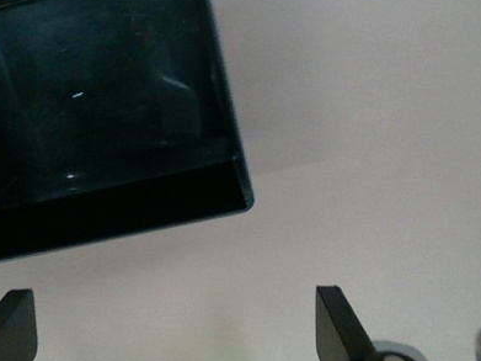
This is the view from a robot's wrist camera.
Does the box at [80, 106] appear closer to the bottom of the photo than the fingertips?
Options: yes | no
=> no
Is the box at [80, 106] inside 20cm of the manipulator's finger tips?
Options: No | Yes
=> No
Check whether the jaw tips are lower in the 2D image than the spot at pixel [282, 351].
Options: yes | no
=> no
